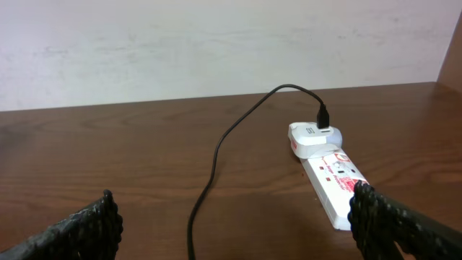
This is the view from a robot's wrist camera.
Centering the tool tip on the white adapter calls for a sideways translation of 13.5 cm right.
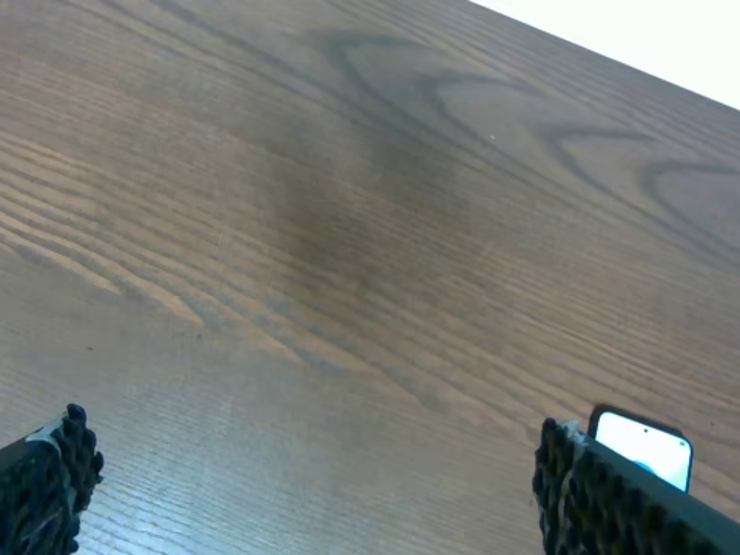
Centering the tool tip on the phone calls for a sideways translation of 23.2 cm right.
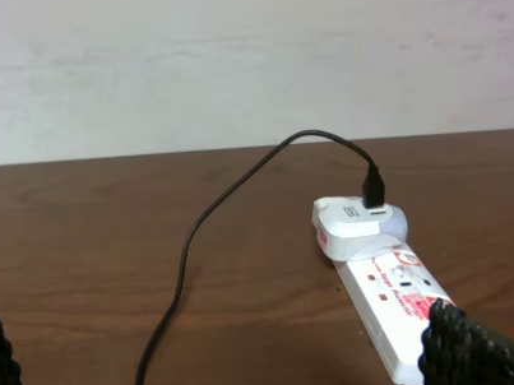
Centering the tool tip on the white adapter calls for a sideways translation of 13.5 cm right.
